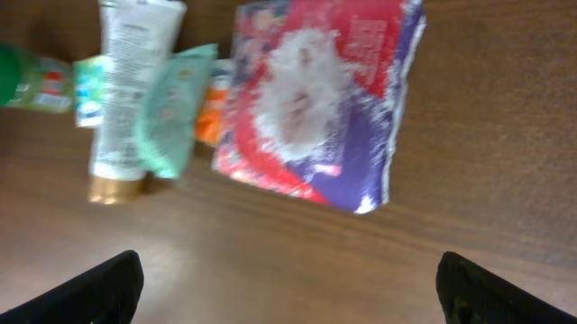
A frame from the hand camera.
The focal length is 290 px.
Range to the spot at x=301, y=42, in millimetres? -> Its depth is about 187 millimetres.
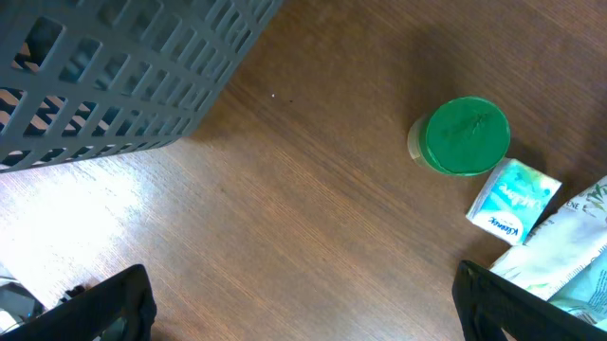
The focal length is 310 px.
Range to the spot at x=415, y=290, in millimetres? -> Its depth is about 344 millimetres.
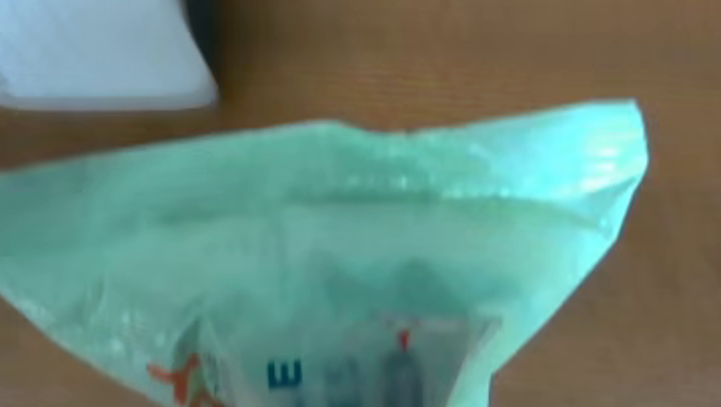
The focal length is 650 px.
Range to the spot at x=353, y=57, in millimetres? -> Its depth is about 232 millimetres.
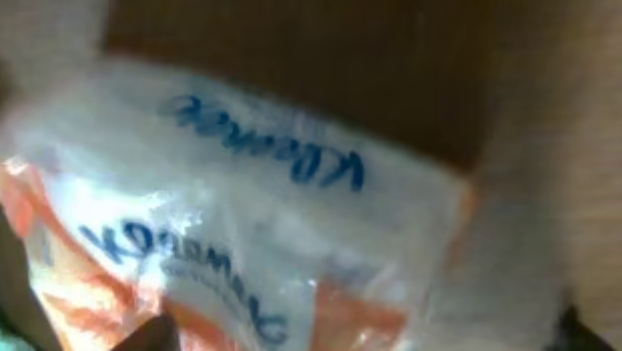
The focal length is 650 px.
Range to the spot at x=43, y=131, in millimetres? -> Its depth is about 88 millimetres.
